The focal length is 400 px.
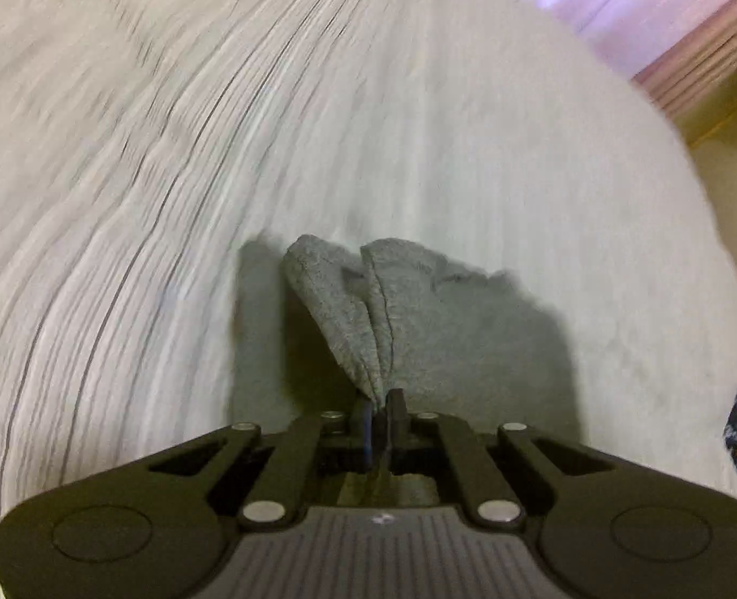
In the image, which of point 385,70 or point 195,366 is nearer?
point 195,366

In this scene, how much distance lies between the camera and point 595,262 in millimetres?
388

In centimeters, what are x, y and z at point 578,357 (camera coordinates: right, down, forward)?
(18.1, 5.1, 31.5)

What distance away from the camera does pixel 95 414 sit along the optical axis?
0.496 ft

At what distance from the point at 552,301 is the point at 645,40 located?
141.1cm

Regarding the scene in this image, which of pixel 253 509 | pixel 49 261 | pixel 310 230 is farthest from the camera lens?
pixel 310 230

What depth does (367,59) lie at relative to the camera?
34.4 cm

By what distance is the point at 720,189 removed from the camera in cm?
130.2

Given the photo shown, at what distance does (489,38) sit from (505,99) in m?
0.176

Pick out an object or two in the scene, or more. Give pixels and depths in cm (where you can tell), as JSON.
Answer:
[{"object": "bed", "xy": [175, 171], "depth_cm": 21.7}, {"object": "grey garment", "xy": [444, 333]}]

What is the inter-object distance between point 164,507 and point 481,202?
0.325 m

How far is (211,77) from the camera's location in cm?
25.5

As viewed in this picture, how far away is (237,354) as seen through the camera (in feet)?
0.643

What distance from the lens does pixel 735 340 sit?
24.62 inches

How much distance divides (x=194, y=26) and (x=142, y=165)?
0.167 meters

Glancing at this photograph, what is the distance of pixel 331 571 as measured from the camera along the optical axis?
0.157 feet

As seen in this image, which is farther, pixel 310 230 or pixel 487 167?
pixel 487 167

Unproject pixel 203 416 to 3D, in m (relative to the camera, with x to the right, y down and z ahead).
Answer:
(-0.079, 0.055, 0.177)
